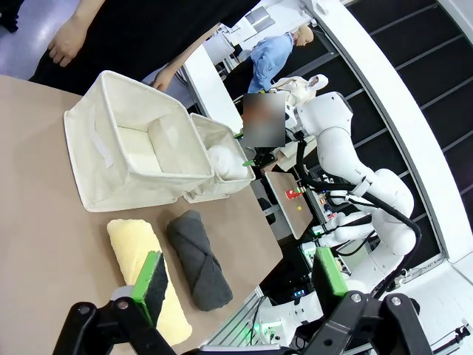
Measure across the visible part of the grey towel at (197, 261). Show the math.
Real size ≈ 7.2 cm
Edge pixels: (182, 268), (214, 255)
Size in the image = √((214 − 182)² + (268 − 255)²) = 35 px
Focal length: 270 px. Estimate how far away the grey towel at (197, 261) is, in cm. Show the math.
Depth = focal length × real size ÷ size in the image = 270 × 7.2 ÷ 35 = 55.5 cm
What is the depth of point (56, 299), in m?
0.283
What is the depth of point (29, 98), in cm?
37.2
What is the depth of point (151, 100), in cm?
56.7
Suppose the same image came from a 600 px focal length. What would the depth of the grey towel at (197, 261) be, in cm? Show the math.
Depth = focal length × real size ÷ size in the image = 600 × 7.2 ÷ 35 = 123.4 cm
